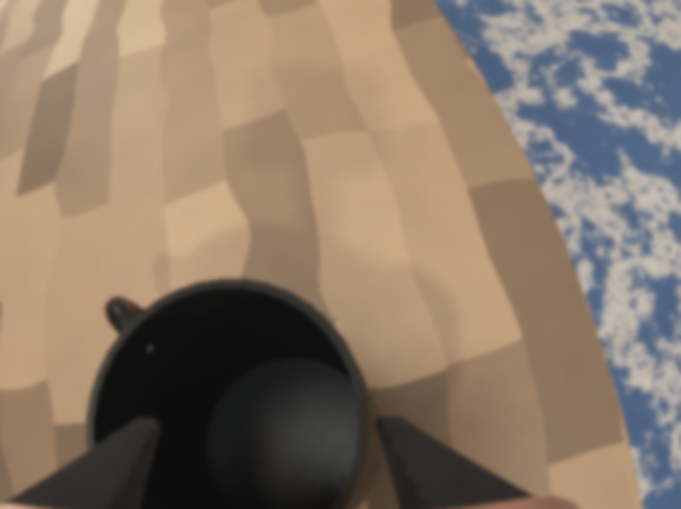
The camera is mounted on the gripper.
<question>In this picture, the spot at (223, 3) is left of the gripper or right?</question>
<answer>left</answer>
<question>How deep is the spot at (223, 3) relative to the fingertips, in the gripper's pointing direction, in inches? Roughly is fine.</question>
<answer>12 inches</answer>
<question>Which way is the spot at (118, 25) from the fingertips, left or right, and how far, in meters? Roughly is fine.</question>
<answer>0.14 meters left</answer>
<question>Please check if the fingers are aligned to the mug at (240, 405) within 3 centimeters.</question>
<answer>no</answer>
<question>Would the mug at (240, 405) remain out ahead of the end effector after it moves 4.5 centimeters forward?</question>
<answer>yes</answer>
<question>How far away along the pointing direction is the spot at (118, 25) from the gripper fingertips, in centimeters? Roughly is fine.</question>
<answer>33 centimeters</answer>
